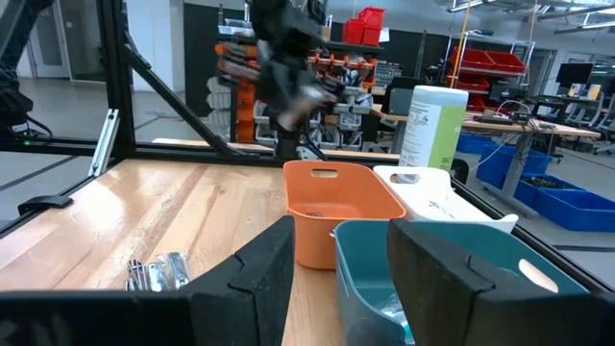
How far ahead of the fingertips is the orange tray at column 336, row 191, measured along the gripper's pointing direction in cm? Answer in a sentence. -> I'd say 41 centimetres.
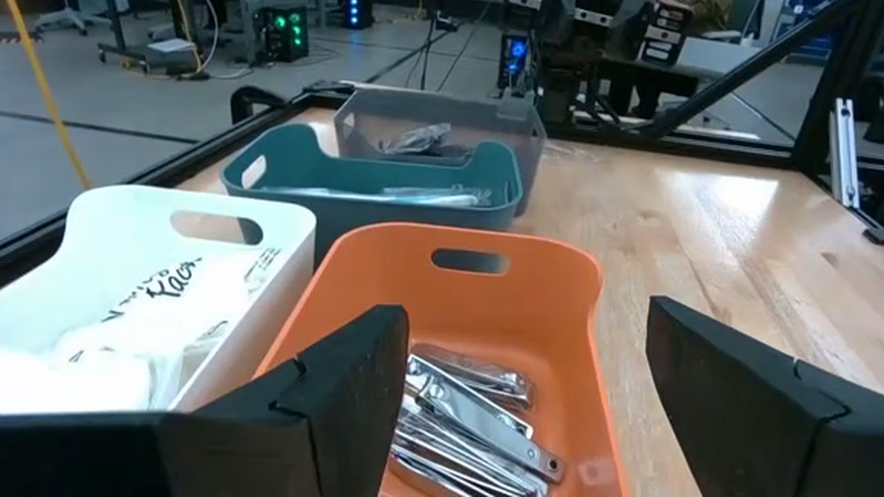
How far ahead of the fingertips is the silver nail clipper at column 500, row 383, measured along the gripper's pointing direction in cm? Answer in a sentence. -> I'd say 14 centimetres.
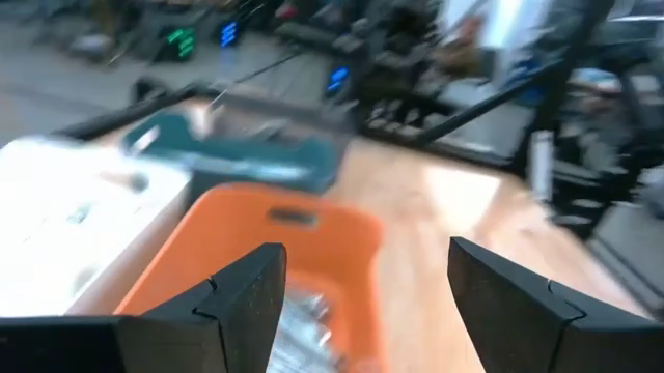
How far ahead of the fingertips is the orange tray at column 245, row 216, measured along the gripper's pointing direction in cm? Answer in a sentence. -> I'd say 17 centimetres.
